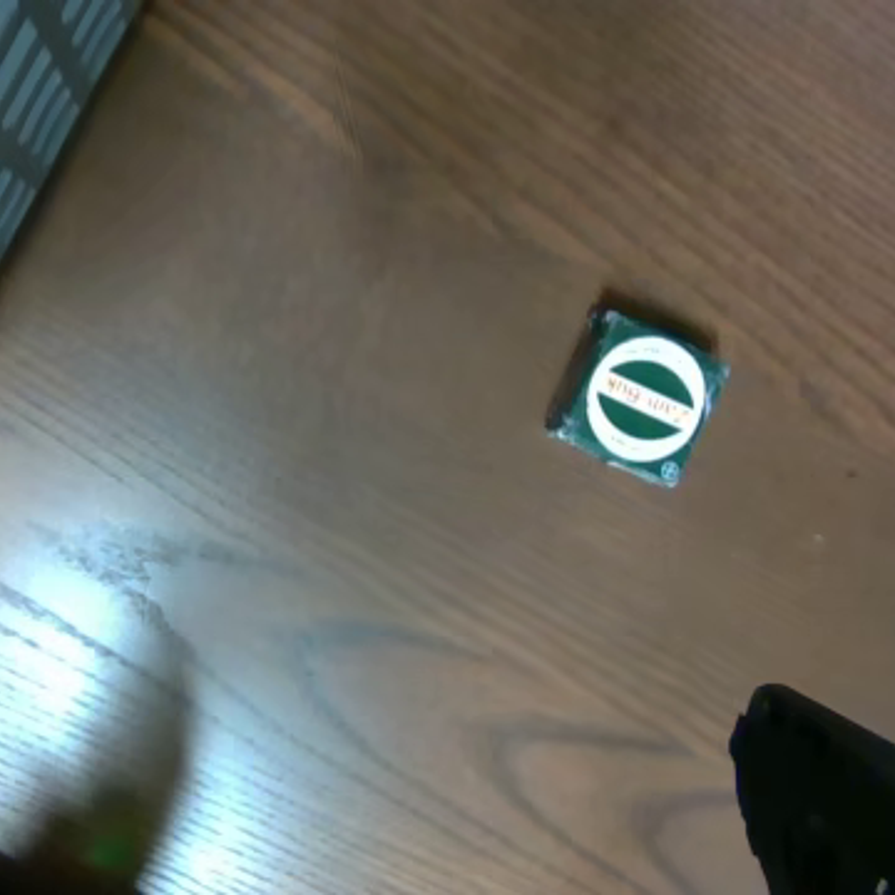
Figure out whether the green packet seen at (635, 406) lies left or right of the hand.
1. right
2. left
1.

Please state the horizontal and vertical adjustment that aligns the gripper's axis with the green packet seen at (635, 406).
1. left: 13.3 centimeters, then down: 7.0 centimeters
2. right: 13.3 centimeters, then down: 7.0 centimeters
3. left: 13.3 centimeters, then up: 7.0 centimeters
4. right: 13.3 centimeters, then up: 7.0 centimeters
2.

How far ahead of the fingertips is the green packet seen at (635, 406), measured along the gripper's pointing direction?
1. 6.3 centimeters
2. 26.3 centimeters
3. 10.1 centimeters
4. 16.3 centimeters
2.

